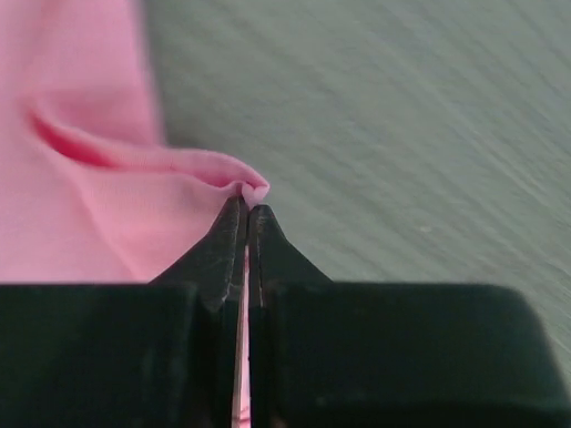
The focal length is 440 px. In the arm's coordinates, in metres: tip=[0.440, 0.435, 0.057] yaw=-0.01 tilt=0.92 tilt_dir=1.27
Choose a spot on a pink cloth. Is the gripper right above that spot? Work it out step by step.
Pink cloth: at (40, 175)
Where the gripper would land: (222, 204)
Error right in the picture ≈ -0.067 m
Error up in the picture ≈ 0.012 m
Picture right, in the arm's axes = (cos(yaw), sin(yaw)) = (cos(-0.01), sin(-0.01)) = (1.000, -0.010)
Picture up, in the arm's axes = (-sin(yaw), cos(yaw)) = (0.010, 1.000)
Move = error right × picture right + error up × picture up = -0.067 × (1.000, -0.010) + 0.012 × (0.010, 1.000) = (-0.067, 0.013) m
Target = tip + move = (0.440, 0.435) + (-0.067, 0.013) = (0.373, 0.448) m
Distance to move = √((-0.067)² + 0.013²) = 0.068 m
Lined up (within 0.02 m)? 0.068 ≥ 0.02, so no
